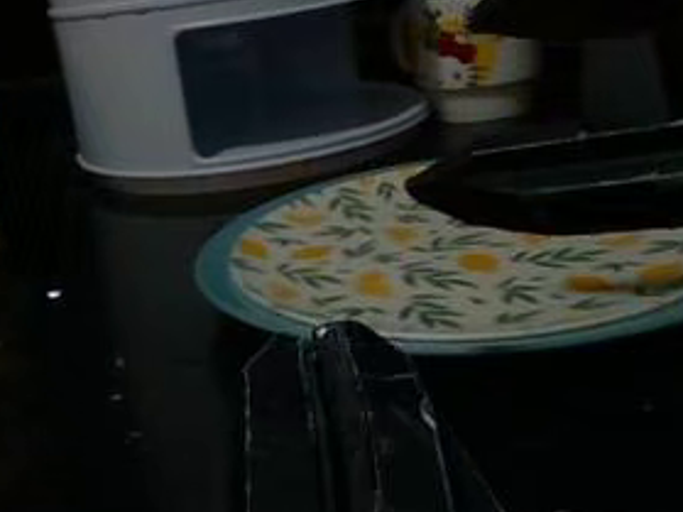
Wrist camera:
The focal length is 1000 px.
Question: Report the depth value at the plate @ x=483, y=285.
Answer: Around 358 millimetres

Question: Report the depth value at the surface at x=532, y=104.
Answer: Around 660 millimetres

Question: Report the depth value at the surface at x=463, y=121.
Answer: Around 647 millimetres

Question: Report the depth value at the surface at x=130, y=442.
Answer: Around 299 millimetres

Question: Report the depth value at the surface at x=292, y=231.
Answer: Around 433 millimetres

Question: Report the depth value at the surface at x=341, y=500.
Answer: Around 78 millimetres

